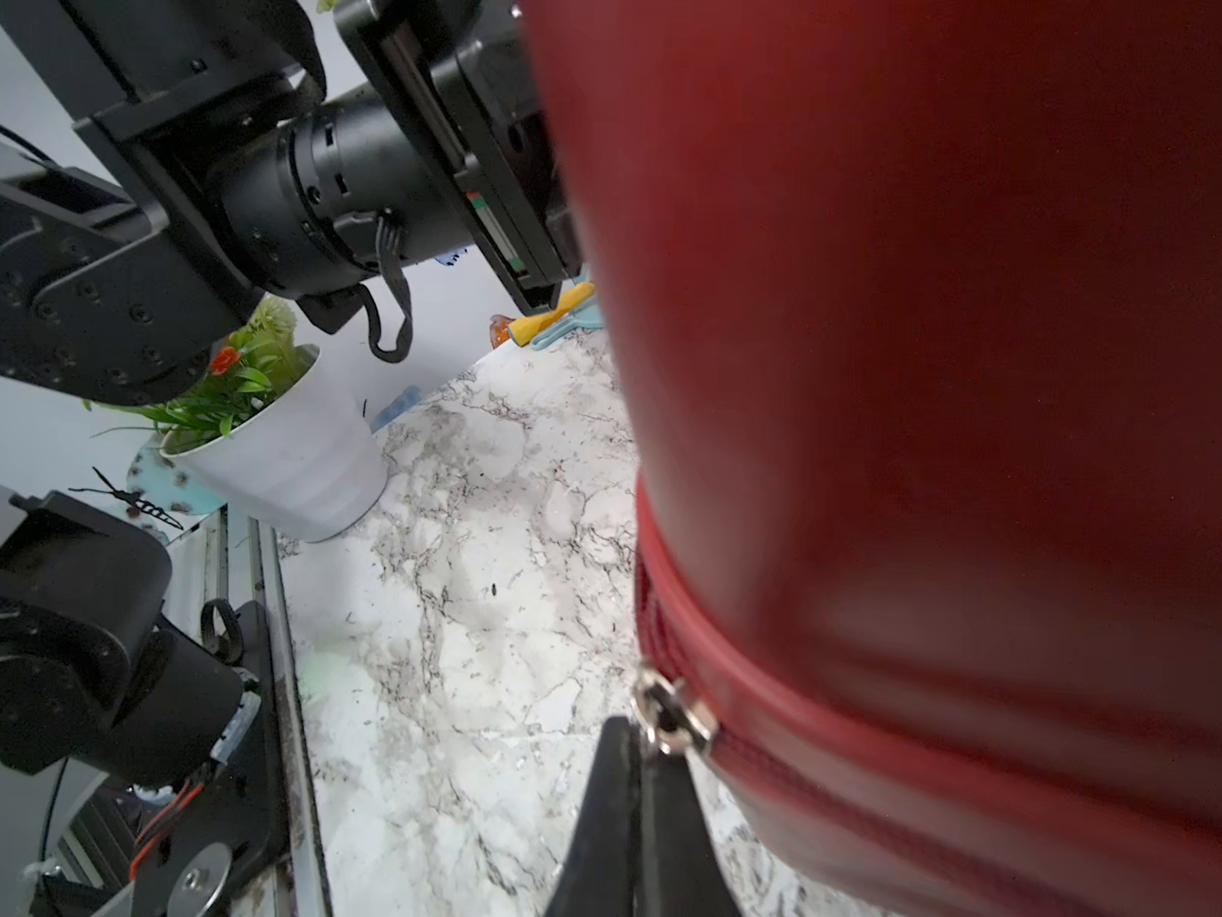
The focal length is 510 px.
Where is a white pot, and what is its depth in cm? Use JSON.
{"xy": [295, 466], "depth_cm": 37.5}
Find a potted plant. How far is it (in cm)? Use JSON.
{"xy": [265, 431], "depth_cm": 35.2}
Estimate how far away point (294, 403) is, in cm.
36.4
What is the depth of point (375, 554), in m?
0.386
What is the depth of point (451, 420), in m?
0.498
